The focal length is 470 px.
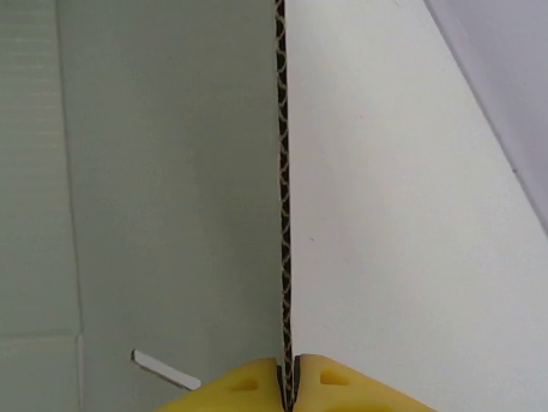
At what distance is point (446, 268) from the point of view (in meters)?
0.342

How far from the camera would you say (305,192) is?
0.297 m

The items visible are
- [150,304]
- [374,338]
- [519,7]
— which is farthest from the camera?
[519,7]

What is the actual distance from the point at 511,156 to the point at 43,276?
1.390ft

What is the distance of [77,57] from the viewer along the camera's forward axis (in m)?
0.130

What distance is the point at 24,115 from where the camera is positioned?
0.133 meters

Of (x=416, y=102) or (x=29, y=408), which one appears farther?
(x=416, y=102)

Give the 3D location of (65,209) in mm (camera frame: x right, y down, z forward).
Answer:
(-60, 1, 135)

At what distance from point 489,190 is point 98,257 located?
0.357 metres

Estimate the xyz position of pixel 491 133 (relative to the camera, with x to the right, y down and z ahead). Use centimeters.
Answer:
(20.0, -6.6, 42.5)

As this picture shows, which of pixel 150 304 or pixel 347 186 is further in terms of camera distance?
pixel 347 186

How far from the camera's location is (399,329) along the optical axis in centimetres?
30.2

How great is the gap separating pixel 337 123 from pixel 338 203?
0.061m

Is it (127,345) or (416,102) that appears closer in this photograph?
(127,345)

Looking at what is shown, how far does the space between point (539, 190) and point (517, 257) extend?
0.284 feet

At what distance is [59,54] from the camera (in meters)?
0.134

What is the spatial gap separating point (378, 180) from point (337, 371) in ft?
0.862

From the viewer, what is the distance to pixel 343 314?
11.20 inches

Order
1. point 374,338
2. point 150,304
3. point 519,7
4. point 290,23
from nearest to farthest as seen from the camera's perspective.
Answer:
point 150,304 → point 374,338 → point 290,23 → point 519,7

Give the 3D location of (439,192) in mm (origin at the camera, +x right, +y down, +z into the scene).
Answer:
(130, -10, 364)

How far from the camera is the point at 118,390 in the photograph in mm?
131

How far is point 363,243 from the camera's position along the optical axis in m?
0.309
